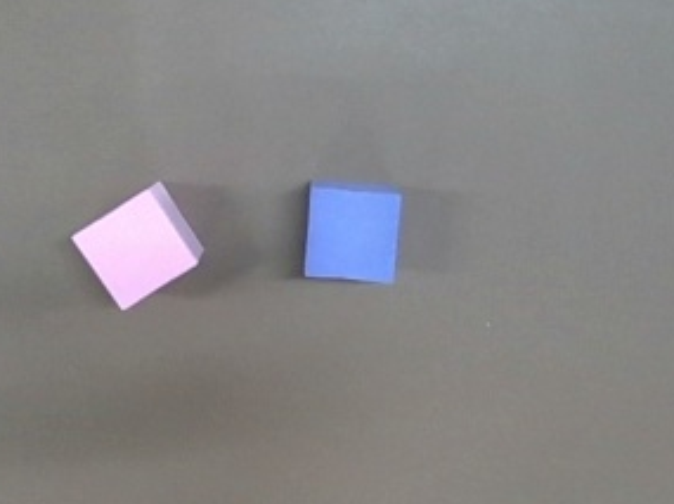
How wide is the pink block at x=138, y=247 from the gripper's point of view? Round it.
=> Roughly 7 cm.
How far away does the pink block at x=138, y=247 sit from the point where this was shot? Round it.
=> Roughly 60 cm.
